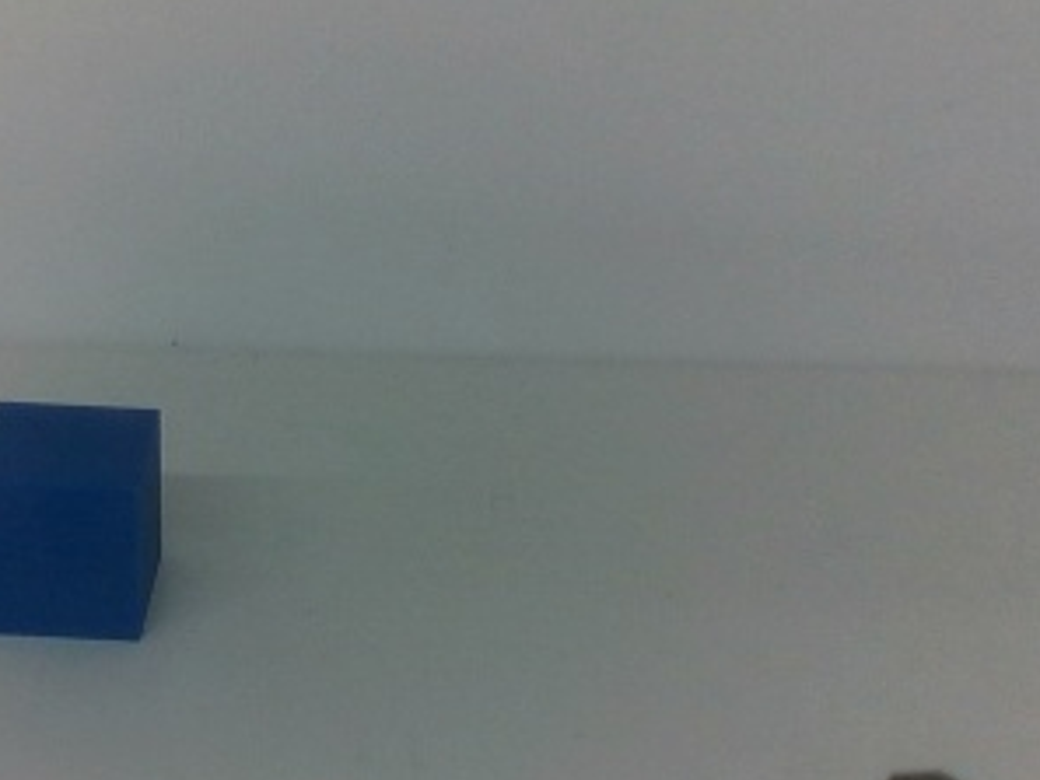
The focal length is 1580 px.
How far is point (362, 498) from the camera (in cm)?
53.6
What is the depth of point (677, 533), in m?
0.521
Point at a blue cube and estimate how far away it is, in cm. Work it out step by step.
Location: (57, 484)
Opposite edges: (57, 407), (57, 634)
Span in the image = 634 - 407 = 227 px
True span ≈ 6.8 cm
Distance from the camera = focal length × true span / span in the image = 1580 × 6.8 / 227 = 47.3 cm
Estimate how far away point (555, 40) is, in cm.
58.3
